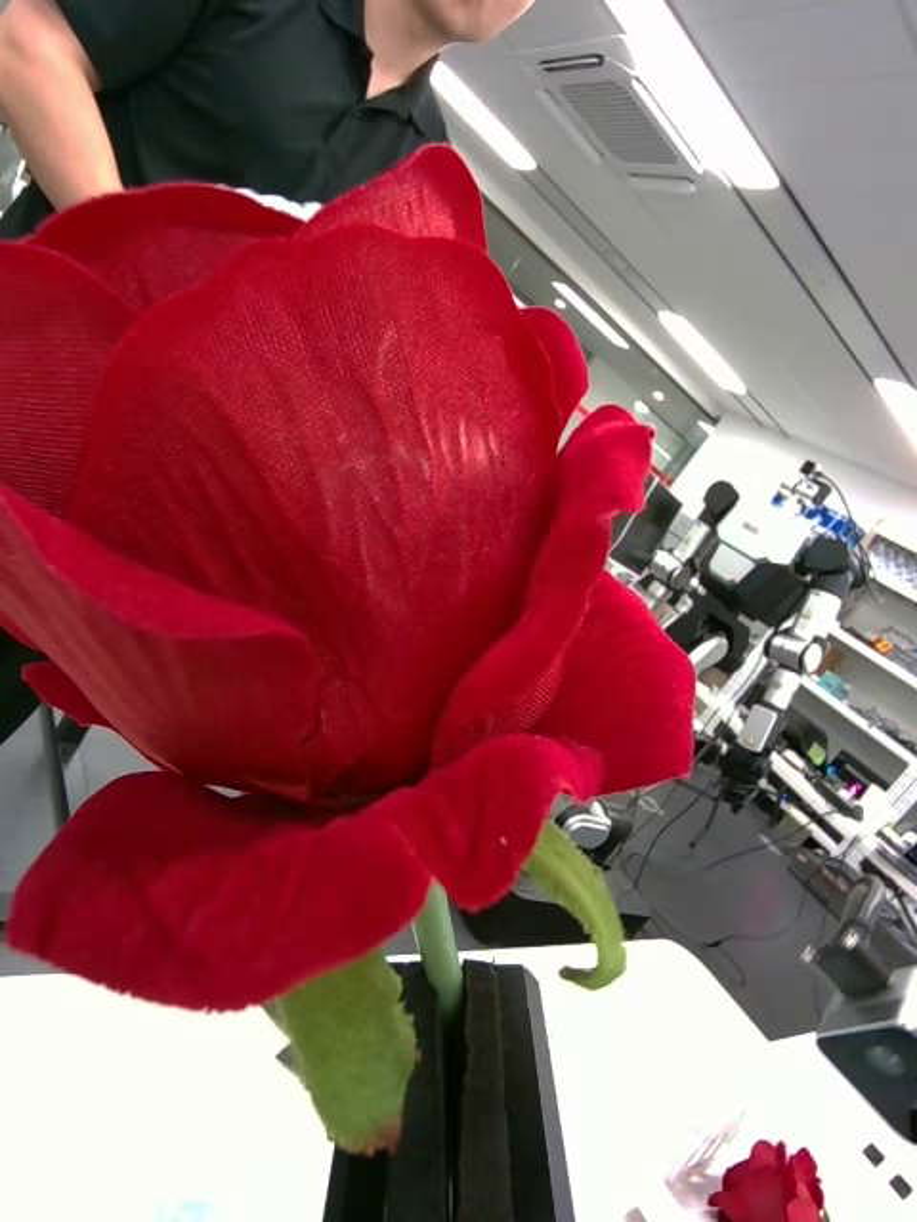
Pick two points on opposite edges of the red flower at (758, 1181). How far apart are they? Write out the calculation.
Physical size ~ 6.5 cm
Edge pixels: (725, 1181), (818, 1181)
Size in pixels = 818 - 725 = 93 px
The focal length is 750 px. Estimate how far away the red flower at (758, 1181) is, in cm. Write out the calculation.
Depth = focal length * physical size / size in pixels = 750 * 6.5 / 93 = 52.4 cm
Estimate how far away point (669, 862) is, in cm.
340.3
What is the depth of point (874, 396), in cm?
510.0
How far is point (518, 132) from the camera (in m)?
4.853
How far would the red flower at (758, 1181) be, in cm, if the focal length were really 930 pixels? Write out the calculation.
Depth = focal length * physical size / size in pixels = 930 * 6.5 / 93 = 65.0 cm
